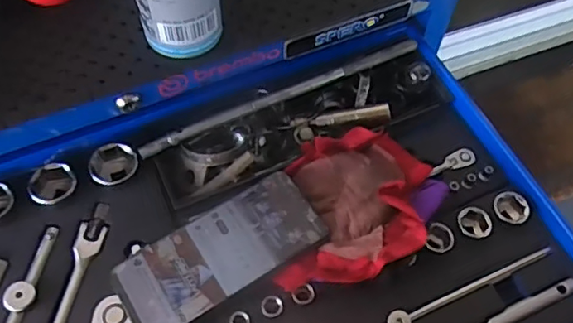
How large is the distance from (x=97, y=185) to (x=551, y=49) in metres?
1.68

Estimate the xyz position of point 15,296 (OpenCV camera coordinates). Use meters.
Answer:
(-0.206, 0.102, 0.441)

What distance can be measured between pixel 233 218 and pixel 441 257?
17.0 cm

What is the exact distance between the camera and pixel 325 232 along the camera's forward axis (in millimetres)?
459

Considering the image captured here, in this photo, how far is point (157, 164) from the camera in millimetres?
504

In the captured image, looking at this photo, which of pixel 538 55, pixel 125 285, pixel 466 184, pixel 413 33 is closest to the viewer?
pixel 125 285

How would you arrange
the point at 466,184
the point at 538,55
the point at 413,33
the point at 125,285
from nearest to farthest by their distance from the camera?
the point at 125,285 < the point at 466,184 < the point at 413,33 < the point at 538,55

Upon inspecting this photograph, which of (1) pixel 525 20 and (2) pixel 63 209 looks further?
(1) pixel 525 20

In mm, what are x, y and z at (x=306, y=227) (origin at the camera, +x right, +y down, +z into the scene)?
(16, 52, 461)

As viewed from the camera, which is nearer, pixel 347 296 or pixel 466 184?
pixel 347 296

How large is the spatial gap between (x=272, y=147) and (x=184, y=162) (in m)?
0.08

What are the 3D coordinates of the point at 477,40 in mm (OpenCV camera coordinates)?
(640, -404, 1943)

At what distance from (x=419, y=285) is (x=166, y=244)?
0.20 m

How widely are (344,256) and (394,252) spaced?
3.8 centimetres

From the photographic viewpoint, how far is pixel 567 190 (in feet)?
4.92

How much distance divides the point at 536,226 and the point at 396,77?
18.7 centimetres

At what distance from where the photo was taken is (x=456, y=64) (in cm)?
186.5

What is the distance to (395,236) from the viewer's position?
445 millimetres

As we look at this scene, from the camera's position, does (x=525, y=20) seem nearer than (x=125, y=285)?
No

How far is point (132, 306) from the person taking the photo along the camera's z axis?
1.431ft

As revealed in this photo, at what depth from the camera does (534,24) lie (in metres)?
1.87

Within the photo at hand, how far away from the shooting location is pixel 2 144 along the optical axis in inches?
19.51

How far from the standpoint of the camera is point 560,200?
152.9 centimetres
